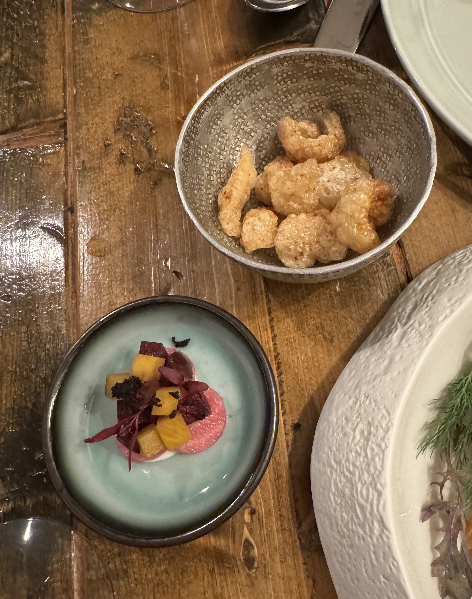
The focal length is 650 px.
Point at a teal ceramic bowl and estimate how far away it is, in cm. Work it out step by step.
Location: (176, 477)
Edges: (102, 533), (222, 310)
Size in the image = sqrt((222 - 102)^2 + (533 - 310)^2) = 253 px
Actual size: about 13.8 cm
Distance from the camera = focal length * actual size / size in the image = 650 * 13.8 / 253 = 35.5 cm
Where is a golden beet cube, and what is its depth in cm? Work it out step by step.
Location: (173, 431)
Edges: (163, 415), (181, 444)
Size in the image = sqrt((181 - 163)^2 + (444 - 415)^2) = 34 px
Actual size: about 1.8 cm
Distance from the camera = focal length * actual size / size in the image = 650 * 1.8 / 34 = 34.4 cm
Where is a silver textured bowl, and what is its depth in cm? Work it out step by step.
Location: (301, 96)
Edges: (175, 156), (432, 129)
Size in the image = sqrt((432 - 175)^2 + (156 - 129)^2) = 258 px
Actual size: about 14.8 cm
Distance from the camera = focal length * actual size / size in the image = 650 * 14.8 / 258 = 37.3 cm
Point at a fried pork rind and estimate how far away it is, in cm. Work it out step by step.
Location: (313, 183)
Edges: (270, 196), (367, 166)
Size in the image = sqrt((367 - 270)^2 + (196 - 166)^2) = 102 px
Actual size: about 5.7 cm
Distance from the camera = focal length * actual size / size in the image = 650 * 5.7 / 102 = 36.3 cm
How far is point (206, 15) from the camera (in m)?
0.44
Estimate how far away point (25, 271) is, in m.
0.42
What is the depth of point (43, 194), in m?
0.43
